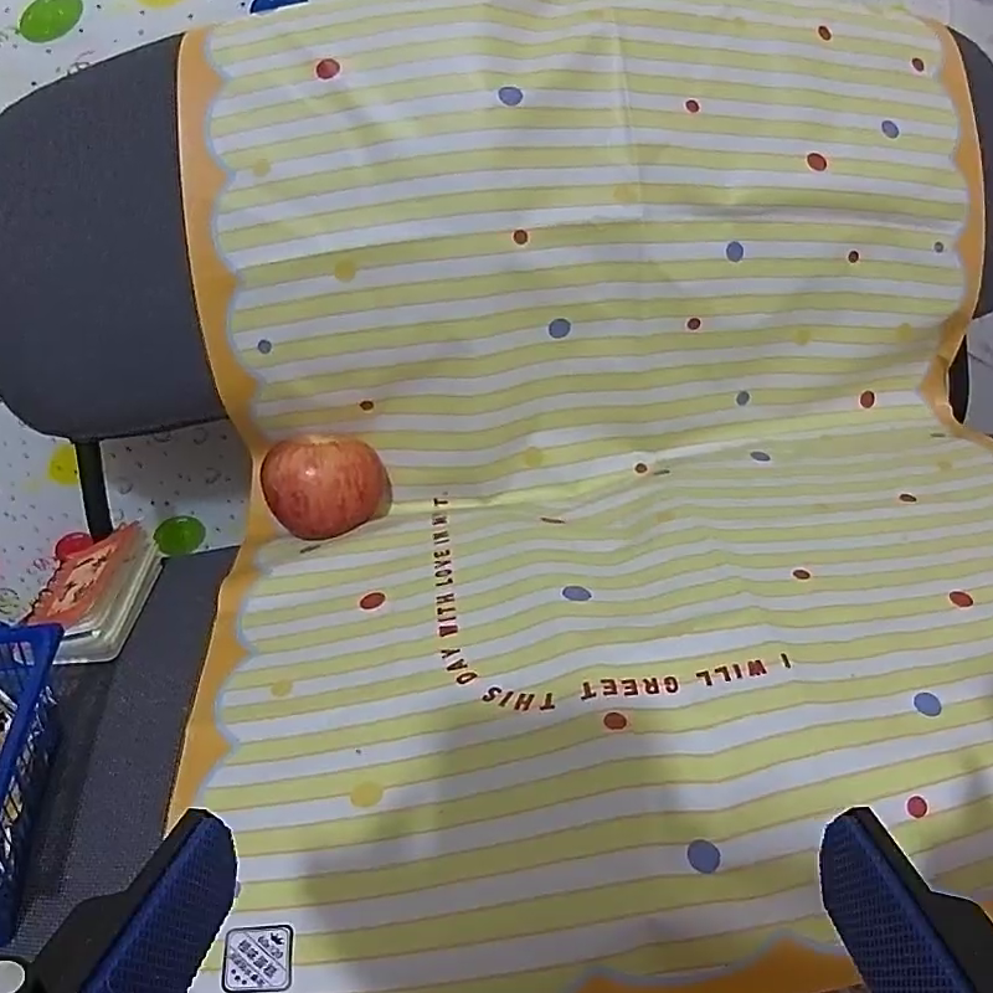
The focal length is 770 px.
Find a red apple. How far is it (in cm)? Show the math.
Position in the image: (325, 485)
Edges: (263, 499), (387, 474)
Apparent size = sqrt((387 - 263)^2 + (499 - 474)^2) = 126 px
Real size ≈ 8.3 cm
Depth = focal length * real size / apparent size = 770 * 8.3 / 126 = 50.7 cm
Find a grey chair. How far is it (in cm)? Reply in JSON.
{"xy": [71, 262], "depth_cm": 40.4}
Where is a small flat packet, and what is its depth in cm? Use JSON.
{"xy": [102, 579], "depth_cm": 41.8}
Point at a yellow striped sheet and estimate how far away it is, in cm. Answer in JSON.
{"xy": [580, 634], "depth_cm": 37.0}
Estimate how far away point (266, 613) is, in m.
0.426
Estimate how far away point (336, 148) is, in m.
0.397
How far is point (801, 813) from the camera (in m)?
0.290
